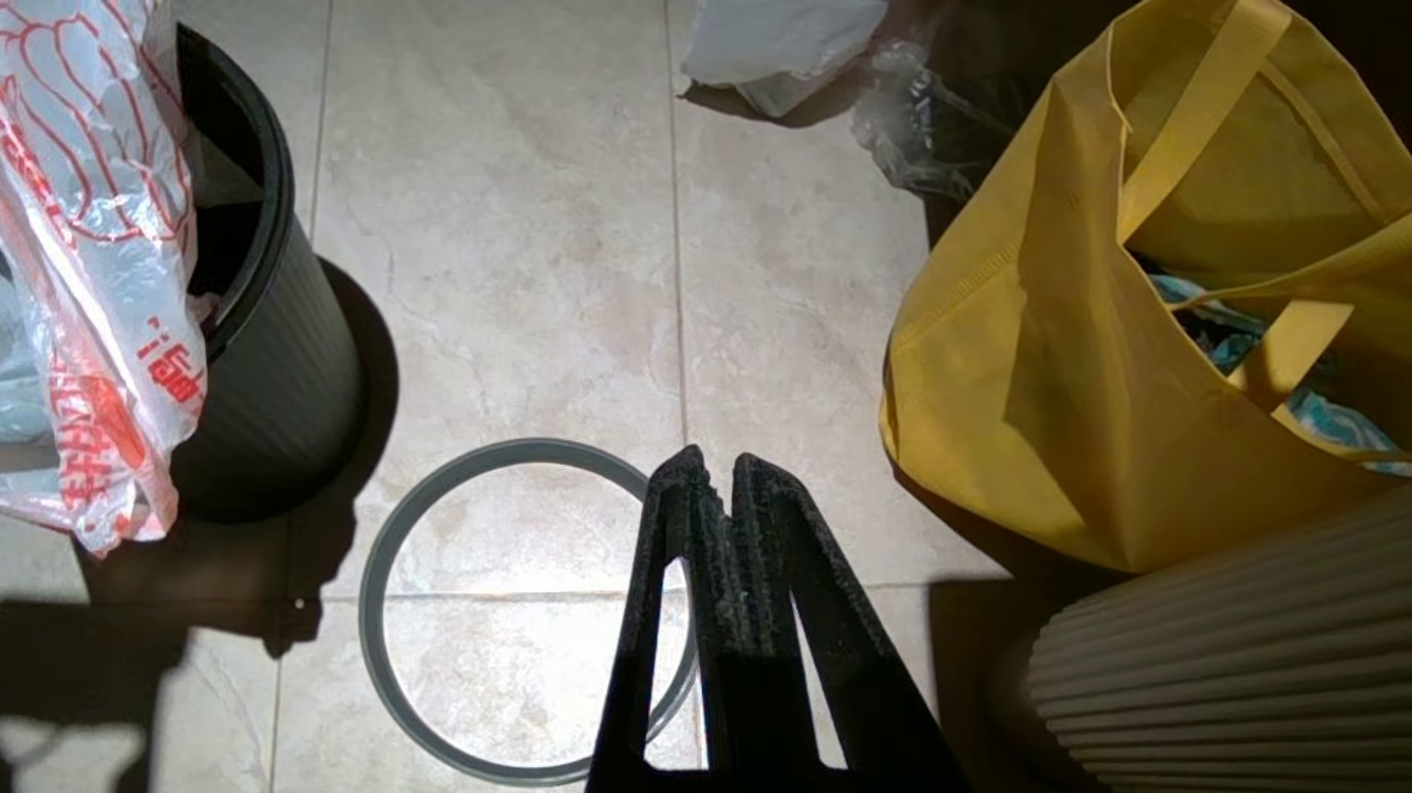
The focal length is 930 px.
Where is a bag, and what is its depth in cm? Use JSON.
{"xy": [1208, 159], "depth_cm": 48.0}
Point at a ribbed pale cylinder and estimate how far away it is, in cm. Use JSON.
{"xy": [1305, 690], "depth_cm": 38.9}
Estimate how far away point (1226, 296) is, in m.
0.466
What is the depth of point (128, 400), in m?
0.403
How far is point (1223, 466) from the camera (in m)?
0.430
